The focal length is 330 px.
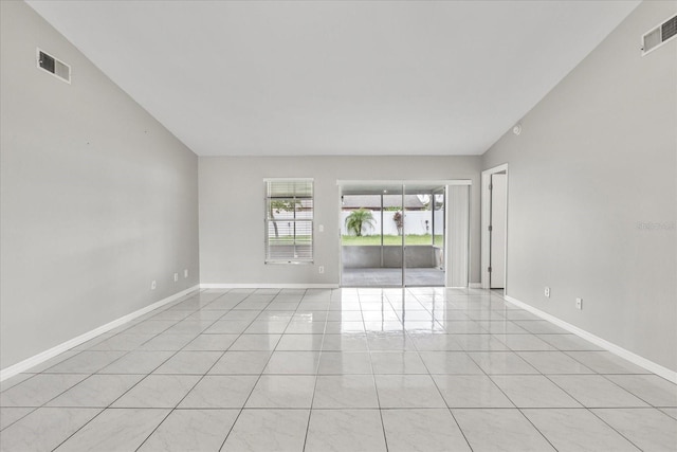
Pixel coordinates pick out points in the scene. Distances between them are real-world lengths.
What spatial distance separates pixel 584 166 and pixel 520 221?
143 cm

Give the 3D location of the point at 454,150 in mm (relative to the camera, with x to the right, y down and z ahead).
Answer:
(2127, -1379, 6125)

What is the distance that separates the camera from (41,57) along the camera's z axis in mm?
3084

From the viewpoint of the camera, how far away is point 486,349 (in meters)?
3.33

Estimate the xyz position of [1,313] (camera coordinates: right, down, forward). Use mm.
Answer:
(-2748, 716, 2721)

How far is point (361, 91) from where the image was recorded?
167 inches

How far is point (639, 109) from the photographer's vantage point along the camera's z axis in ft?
9.80

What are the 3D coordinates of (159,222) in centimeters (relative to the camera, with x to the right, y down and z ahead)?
(-274, -5, 509)

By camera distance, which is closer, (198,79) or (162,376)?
(162,376)

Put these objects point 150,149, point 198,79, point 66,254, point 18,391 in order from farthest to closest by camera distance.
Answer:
1. point 150,149
2. point 198,79
3. point 66,254
4. point 18,391

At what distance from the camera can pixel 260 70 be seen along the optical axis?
3822 mm

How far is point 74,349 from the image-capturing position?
11.0 ft

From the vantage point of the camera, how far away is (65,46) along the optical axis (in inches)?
132

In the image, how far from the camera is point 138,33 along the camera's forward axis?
3264mm

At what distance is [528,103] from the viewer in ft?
14.8

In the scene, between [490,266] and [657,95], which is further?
[490,266]

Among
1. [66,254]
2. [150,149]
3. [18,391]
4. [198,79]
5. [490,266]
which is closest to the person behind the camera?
[18,391]

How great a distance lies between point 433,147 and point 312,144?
2160mm

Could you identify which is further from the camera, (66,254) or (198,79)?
(198,79)

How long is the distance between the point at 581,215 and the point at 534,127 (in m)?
1.53

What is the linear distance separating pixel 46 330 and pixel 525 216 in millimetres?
5856

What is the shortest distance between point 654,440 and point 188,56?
4.89 metres

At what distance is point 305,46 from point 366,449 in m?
3.52
